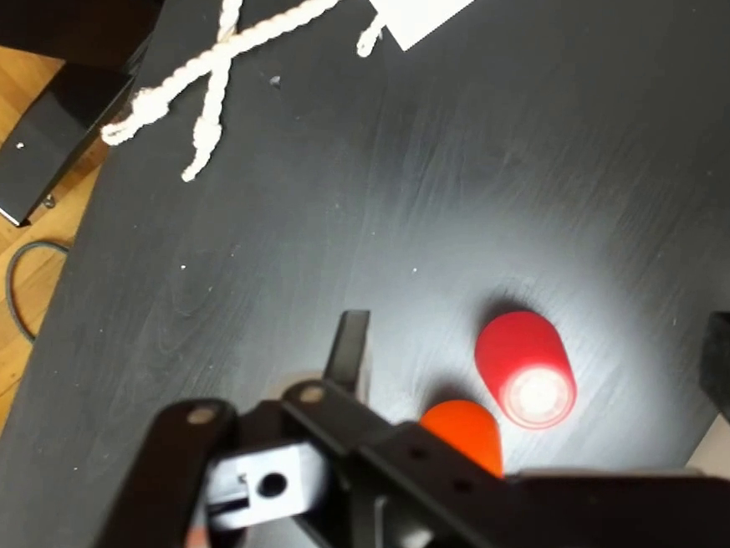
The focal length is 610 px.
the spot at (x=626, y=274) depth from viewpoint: 19.2 in
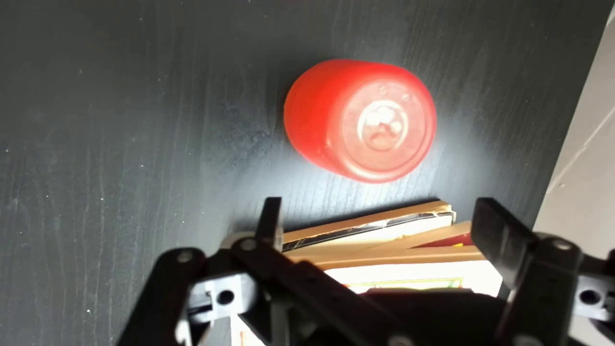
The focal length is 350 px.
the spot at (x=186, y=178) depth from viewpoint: 10.1 in
